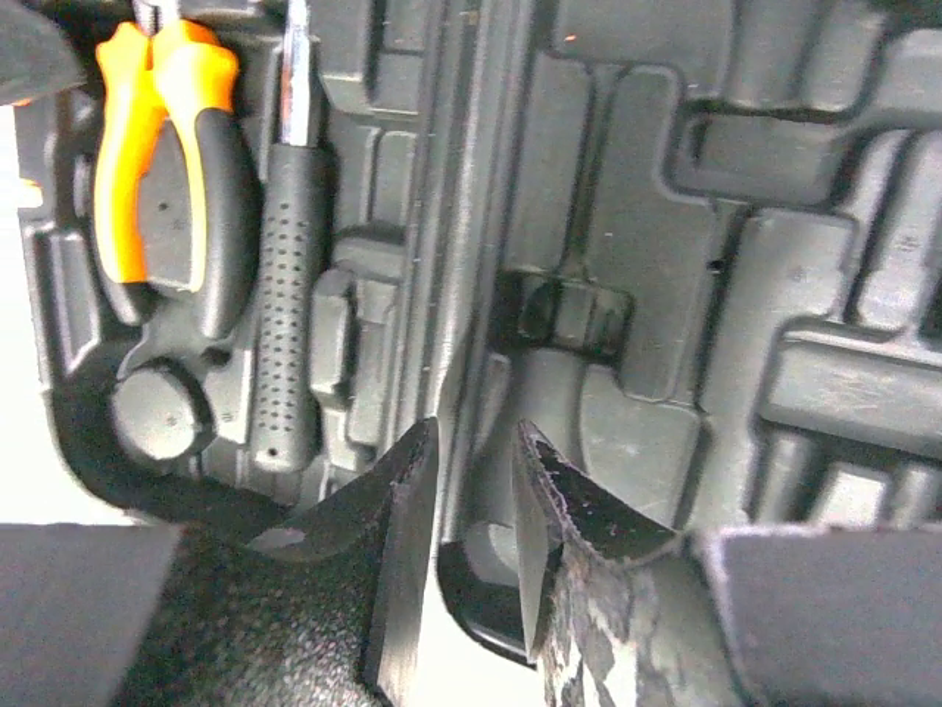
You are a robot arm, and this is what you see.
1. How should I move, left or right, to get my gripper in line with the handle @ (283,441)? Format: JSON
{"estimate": "left"}
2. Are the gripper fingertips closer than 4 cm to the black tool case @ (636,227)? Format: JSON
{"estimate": false}
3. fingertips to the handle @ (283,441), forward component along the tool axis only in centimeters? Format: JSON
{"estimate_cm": 2.0}
